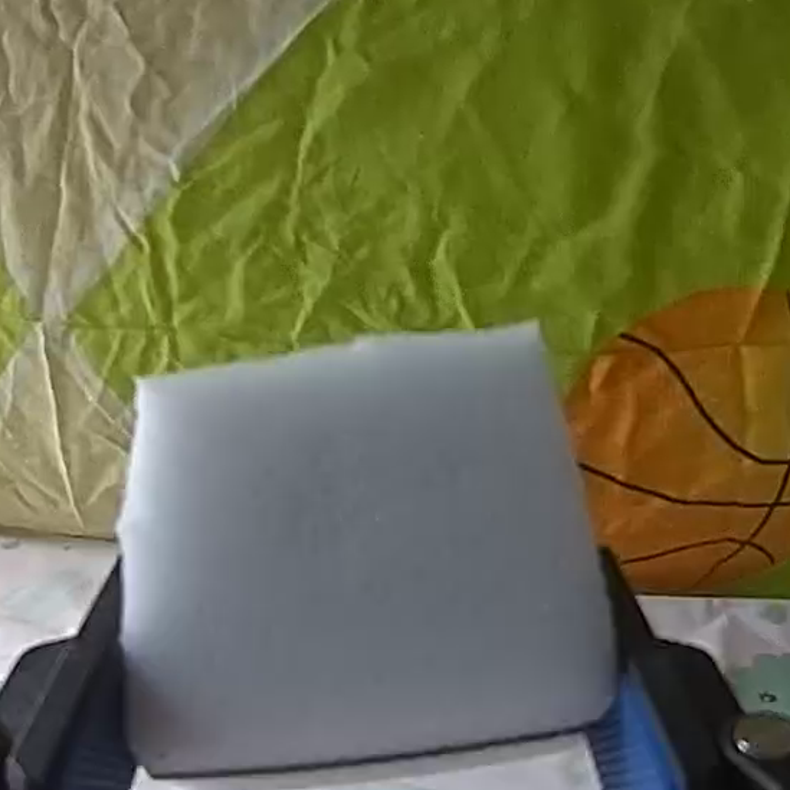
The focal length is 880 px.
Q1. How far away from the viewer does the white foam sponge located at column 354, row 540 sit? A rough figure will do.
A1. 4 in.

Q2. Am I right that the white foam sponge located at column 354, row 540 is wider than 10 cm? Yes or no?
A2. No.

